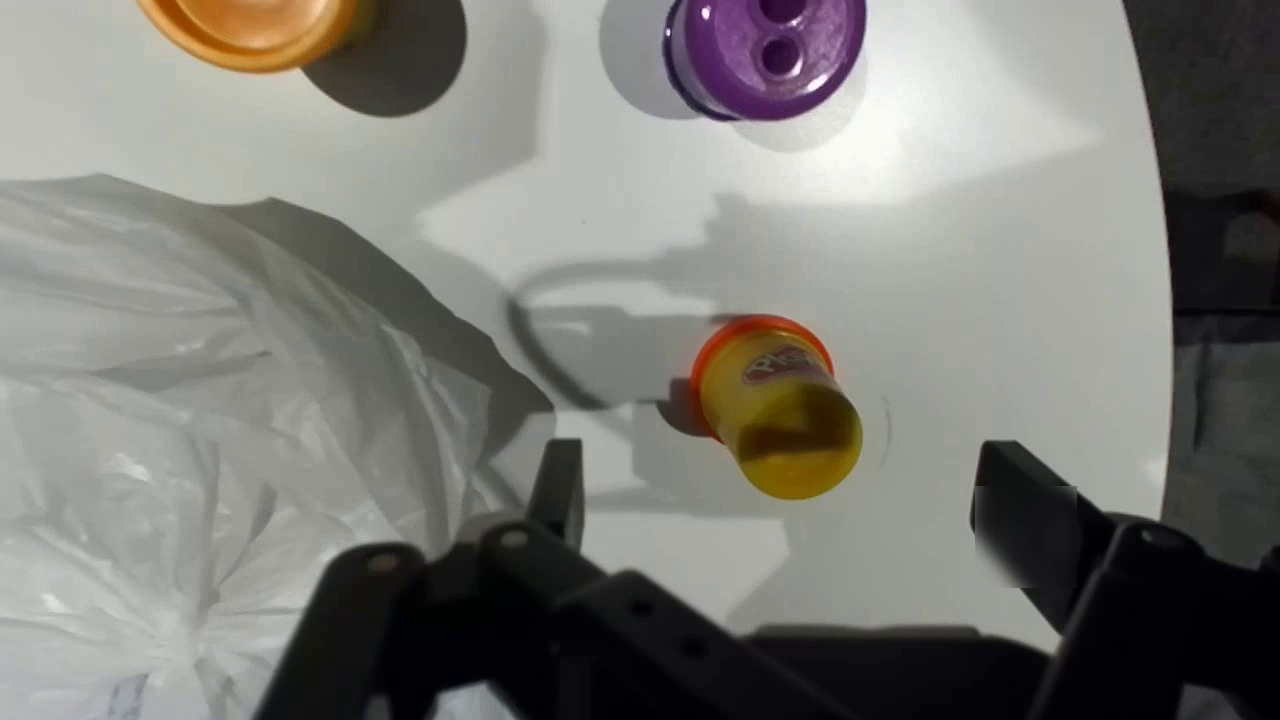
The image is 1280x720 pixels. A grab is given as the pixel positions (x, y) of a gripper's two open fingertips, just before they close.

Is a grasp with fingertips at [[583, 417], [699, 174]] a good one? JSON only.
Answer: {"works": false, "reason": "misses"}

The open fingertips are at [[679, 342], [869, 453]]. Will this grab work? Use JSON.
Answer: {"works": true}

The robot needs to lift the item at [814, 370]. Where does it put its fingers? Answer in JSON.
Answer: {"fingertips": [[693, 447], [851, 351]]}

